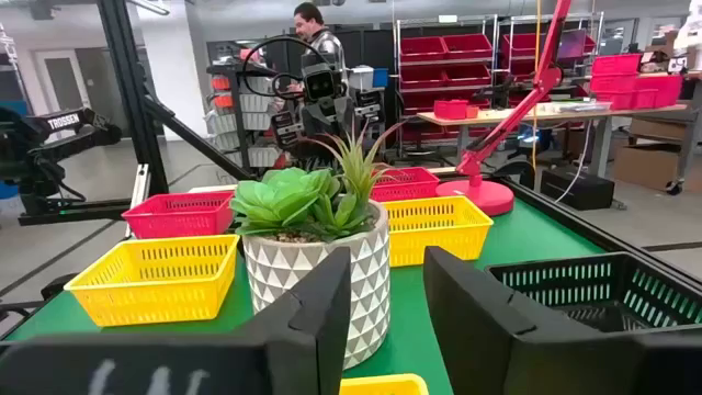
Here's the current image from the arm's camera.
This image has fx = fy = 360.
Q1. What's the camera's distance to the point at <398, 177> in m?
A1. 0.83

Q2. What's the depth to the point at <522, 38> in m?
A2. 4.67

Q3. distance the point at <419, 86> and the point at <522, 38>
Measure in m.
A3. 1.54

Q4. What's the 3D distance the point at <314, 75> to the point at <678, 40> in m?
A4. 4.12

Q5. Looking at this photo, what's the depth of the point at <678, 40> in m?
A5. 3.13

Q6. What is the true 3D distance from the point at <133, 309> to the point at <423, 71> in m?
A6. 4.79

Q7. Of the point at <133, 309> and the point at <423, 71>, which is a longer way from the camera?
A7. point at <423, 71>

Q8. Quick one: depth of the point at <419, 86> in m?
A8. 4.63

